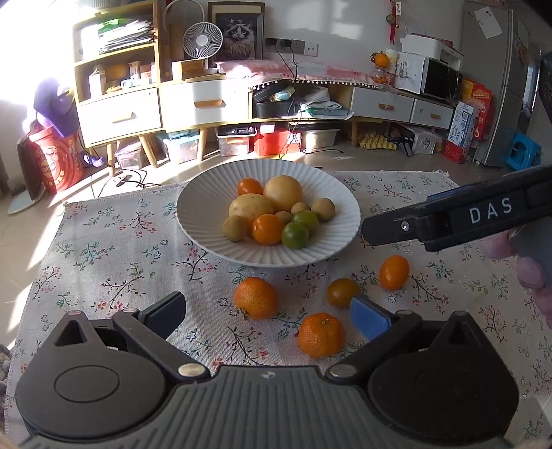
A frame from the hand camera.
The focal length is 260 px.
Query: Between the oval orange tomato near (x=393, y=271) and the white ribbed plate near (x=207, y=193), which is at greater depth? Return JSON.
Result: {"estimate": "white ribbed plate"}
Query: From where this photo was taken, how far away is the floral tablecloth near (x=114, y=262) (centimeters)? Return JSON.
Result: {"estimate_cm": 25.0}
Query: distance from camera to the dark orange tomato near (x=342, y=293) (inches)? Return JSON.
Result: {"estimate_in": 8.6}
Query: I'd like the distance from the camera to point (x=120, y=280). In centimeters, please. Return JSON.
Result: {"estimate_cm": 23.2}
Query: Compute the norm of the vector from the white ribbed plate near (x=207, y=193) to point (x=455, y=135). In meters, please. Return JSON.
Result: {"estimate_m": 1.892}
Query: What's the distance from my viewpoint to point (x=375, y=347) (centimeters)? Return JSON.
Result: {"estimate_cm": 6.9}
